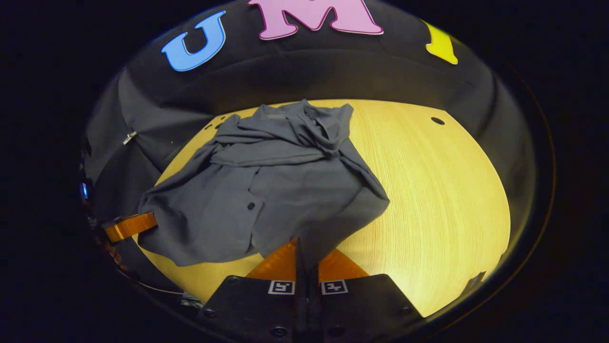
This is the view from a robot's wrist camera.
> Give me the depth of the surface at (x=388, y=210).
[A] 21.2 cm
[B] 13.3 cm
A
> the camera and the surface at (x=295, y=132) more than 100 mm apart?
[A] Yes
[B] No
A
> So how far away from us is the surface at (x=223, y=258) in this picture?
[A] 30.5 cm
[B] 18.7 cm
B
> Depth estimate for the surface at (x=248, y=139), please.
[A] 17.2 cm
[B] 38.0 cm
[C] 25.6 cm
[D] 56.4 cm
B
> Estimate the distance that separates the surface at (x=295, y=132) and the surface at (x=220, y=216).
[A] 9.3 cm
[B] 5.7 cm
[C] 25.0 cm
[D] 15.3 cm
C
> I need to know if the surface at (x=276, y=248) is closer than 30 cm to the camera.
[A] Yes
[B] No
A
